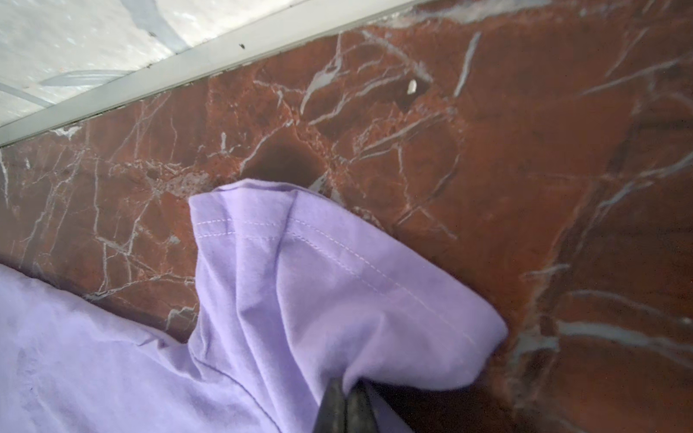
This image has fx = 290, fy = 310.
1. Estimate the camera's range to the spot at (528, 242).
That's 9.8 centimetres.
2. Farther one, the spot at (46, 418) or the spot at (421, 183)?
The spot at (46, 418) is farther.
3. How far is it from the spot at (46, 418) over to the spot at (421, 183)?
About 33.8 centimetres.
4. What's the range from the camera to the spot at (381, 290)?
The camera is 11.5 centimetres from the spot at (381, 290).
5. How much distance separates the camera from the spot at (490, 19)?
It's roughly 10.7 centimetres from the lens.
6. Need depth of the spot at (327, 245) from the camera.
Looks like 12.6 centimetres.
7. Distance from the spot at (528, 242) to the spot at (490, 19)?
They're about 7.5 centimetres apart.
